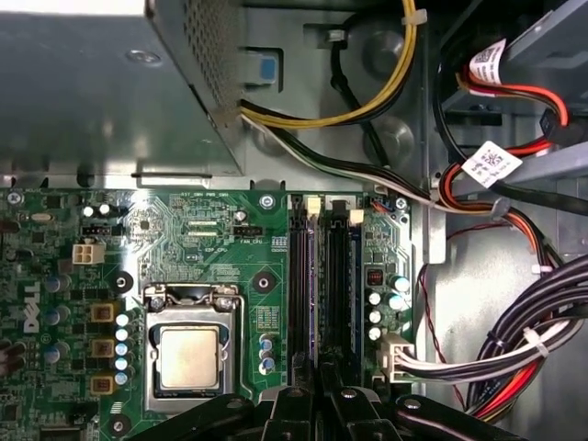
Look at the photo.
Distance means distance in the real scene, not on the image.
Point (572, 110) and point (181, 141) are 8.5 inches apart.
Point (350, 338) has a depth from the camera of 7.2 inches.
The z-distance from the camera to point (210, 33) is 4.1 inches.
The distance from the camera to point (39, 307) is 7.5 inches.
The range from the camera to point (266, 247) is 7.7 inches.
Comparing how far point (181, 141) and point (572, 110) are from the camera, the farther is point (572, 110).
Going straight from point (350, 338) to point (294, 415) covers 3.8 inches.
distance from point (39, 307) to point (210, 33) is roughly 6.7 inches
